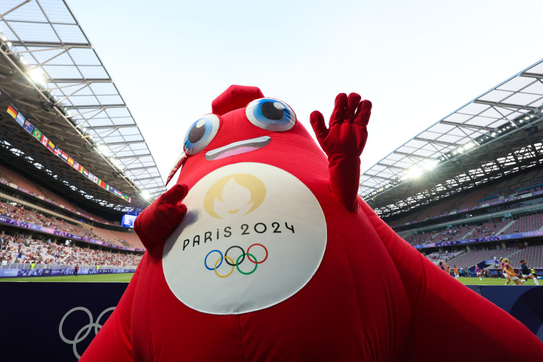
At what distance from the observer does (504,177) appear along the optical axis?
1109 inches

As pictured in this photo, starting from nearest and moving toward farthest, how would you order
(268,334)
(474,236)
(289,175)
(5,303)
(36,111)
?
(268,334) < (289,175) < (5,303) < (36,111) < (474,236)

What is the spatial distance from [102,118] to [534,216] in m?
36.4

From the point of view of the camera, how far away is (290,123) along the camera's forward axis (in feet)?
7.42

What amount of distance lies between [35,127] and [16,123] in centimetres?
104

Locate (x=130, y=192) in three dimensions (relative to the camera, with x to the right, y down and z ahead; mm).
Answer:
(-16935, 1387, 30891)

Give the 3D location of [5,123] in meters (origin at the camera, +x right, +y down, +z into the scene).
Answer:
(-18.37, -3.97, 17.81)

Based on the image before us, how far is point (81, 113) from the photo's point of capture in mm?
17000

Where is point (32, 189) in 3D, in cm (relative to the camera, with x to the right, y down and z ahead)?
(-2459, 83, 2655)

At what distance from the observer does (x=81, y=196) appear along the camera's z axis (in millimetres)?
33500

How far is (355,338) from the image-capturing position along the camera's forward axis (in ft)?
3.84

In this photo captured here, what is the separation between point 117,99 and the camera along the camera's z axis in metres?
16.6

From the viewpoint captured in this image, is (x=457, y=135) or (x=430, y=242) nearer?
(x=457, y=135)

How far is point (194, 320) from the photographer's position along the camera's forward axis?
1.21m

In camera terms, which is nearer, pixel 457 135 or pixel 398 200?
pixel 457 135

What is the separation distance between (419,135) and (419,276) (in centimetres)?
2073

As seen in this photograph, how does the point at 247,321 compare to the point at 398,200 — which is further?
the point at 398,200

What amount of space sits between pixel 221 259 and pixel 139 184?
32.5 m

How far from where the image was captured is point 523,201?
24734mm

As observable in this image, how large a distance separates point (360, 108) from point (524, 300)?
3492 mm

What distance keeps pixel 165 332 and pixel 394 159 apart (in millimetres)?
24547

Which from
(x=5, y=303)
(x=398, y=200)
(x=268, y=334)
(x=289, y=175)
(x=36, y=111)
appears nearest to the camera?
(x=268, y=334)

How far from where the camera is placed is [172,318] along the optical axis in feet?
4.21
